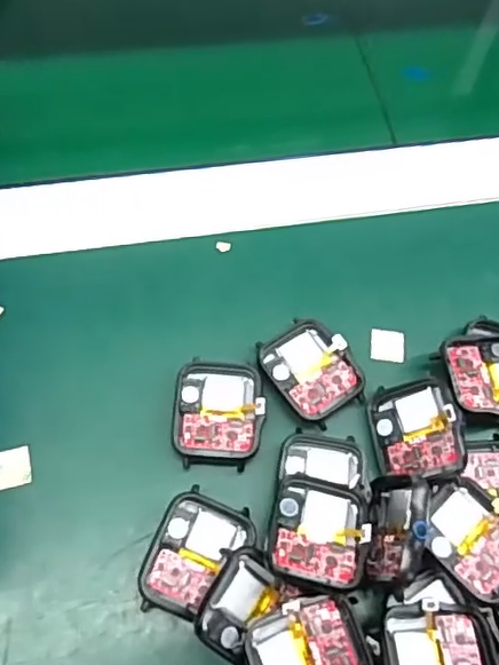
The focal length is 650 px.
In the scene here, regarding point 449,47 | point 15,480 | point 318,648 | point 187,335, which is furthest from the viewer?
point 449,47

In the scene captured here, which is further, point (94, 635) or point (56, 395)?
point (56, 395)

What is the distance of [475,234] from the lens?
33.9 centimetres

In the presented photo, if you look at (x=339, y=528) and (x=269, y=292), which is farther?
(x=269, y=292)

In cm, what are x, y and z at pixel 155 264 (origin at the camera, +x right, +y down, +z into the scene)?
(-4.6, -3.3, 31.8)

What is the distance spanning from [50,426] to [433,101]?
2.980 feet

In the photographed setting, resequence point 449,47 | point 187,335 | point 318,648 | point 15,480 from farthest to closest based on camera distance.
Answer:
point 449,47
point 187,335
point 15,480
point 318,648

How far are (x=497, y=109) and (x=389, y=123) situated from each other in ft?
0.61

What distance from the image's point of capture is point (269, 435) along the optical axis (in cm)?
28.4

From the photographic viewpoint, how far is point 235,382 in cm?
29.0

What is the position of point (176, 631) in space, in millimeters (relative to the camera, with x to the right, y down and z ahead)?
(-28, 115, 254)

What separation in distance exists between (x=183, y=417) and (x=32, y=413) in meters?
0.07

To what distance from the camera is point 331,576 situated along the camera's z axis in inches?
9.58

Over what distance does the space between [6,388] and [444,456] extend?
19.1 cm

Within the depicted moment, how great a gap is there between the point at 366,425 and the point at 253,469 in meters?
0.05

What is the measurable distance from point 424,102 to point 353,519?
0.90 m

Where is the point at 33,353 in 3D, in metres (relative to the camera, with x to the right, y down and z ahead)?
(-0.098, 0.009, 0.296)

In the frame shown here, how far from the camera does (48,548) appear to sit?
0.863ft

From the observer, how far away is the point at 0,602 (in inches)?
9.95

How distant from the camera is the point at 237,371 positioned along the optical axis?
290 millimetres

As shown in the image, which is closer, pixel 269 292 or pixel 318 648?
pixel 318 648

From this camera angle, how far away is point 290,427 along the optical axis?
28.5 cm

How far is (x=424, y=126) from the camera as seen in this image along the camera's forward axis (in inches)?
40.53
